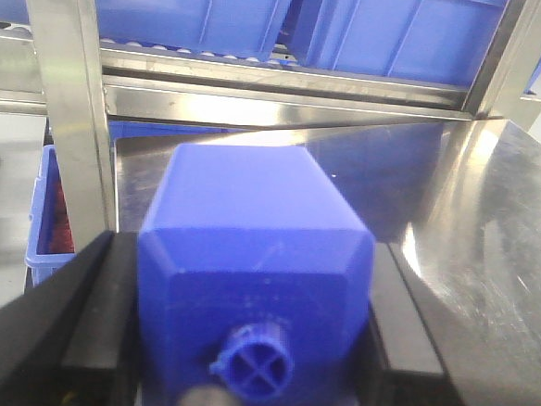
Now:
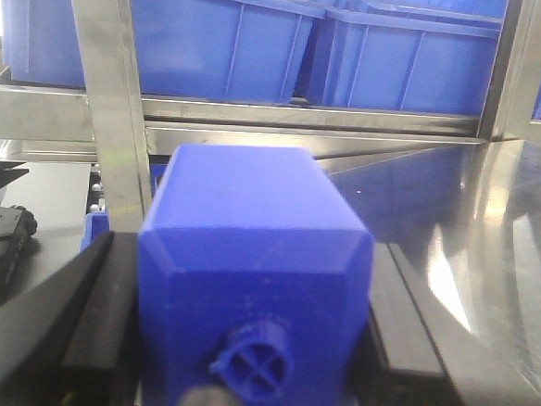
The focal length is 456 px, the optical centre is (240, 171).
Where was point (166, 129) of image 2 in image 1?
[128, 88]
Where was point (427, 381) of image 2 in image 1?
on the gripper
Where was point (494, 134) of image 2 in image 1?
[480, 110]
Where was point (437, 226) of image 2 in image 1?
[410, 225]
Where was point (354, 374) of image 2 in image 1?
on the gripper
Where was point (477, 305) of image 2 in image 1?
hidden
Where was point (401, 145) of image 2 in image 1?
[383, 117]
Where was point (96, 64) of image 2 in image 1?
[45, 10]
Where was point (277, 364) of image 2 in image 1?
moved
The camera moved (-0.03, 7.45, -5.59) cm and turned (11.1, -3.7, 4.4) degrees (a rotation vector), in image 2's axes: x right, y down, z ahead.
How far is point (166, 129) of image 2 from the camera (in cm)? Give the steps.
Match in image 1: (128, 88)
Lens distortion: small
Without the rotation = (128, 88) rotated by (-11.1, 3.7, -4.4) degrees = (158, 185)
Shift in y = 185 - 129 = 56 px
Pixels from centre = 185 - 171 = 14 px
Depth = (focal length * move down - pixels from centre * move ahead) / shift = (456 * 7.45 - 14 * (-5.59)) / 56 = (3397.2 - (-78.26)) / 56 = 3475.46 / 56 = 62.1 cm
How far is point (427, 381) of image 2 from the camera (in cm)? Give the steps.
Match in image 1: it moves with the camera, so can't triangulate
Estimated depth ~ 7.0 cm
